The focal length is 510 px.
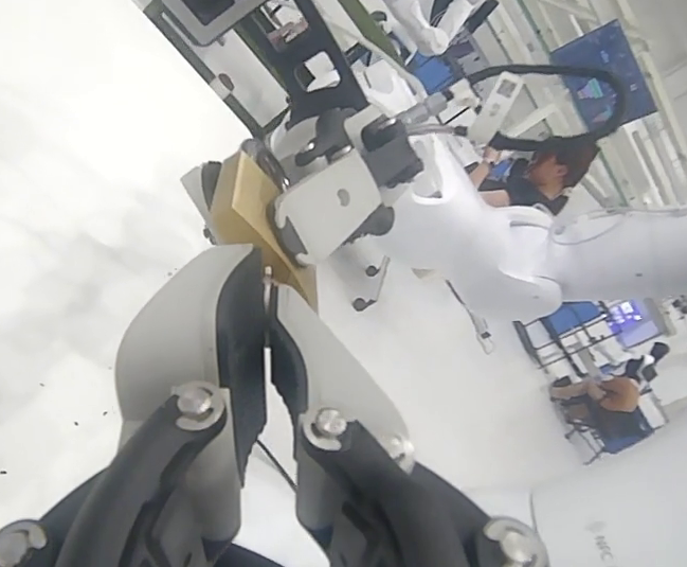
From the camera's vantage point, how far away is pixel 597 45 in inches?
192.04

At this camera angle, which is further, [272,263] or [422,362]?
[422,362]

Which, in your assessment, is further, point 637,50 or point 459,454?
point 637,50

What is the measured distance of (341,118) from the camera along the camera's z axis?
0.191m

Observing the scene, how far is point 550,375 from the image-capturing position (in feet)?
16.908

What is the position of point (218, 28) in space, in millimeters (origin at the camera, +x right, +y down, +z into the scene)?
(-52, -106, 206)

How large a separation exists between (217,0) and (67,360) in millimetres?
209

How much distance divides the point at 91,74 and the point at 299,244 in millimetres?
424

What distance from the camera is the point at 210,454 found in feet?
0.289

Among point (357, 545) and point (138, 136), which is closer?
point (357, 545)

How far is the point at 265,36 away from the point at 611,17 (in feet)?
18.479

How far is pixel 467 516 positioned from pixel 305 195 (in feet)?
0.297

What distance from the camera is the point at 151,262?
0.387m

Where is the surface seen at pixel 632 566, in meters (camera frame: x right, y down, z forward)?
(0.184, 0.179, 0.331)

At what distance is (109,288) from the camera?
0.333m

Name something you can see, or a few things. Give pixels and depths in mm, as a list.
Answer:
- padlock [239, 208]: 126 mm
- thin metal key [269, 290]: 131 mm

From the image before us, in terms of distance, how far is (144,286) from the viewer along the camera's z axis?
14.40 inches

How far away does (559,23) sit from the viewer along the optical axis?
4921 millimetres
